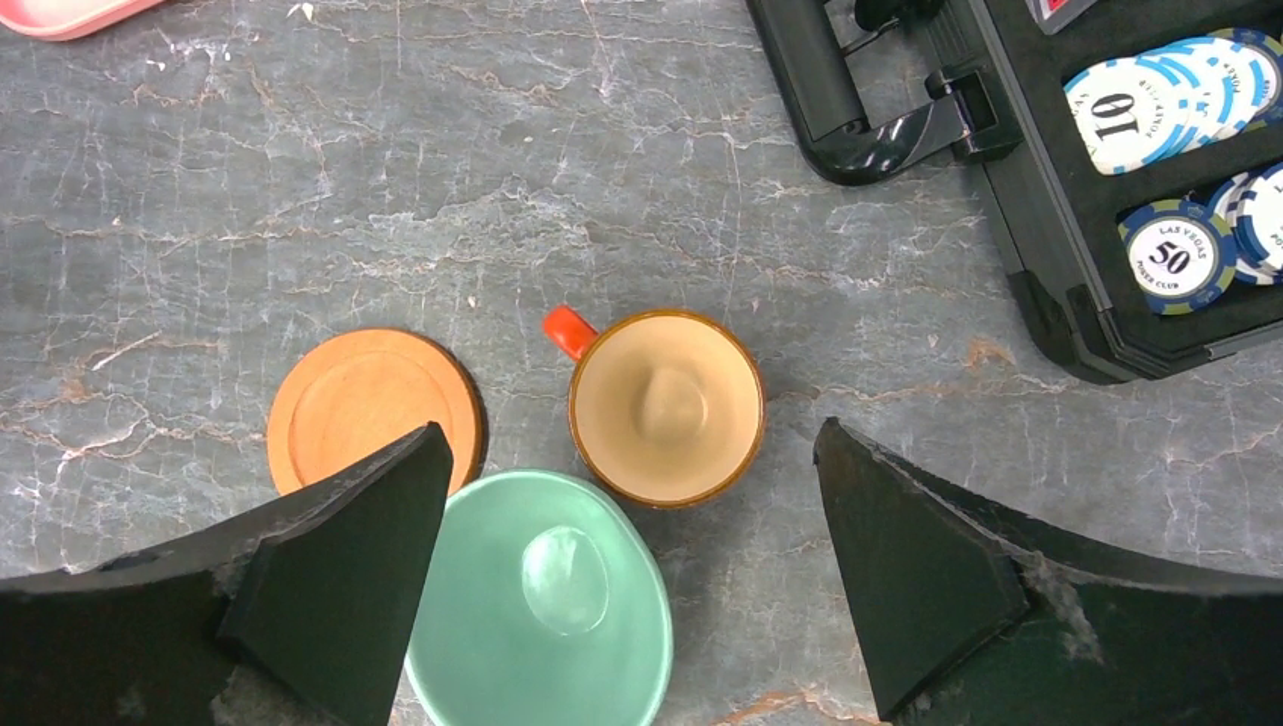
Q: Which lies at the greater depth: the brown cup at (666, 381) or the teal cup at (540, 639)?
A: the teal cup
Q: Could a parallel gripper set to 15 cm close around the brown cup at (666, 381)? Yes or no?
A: yes
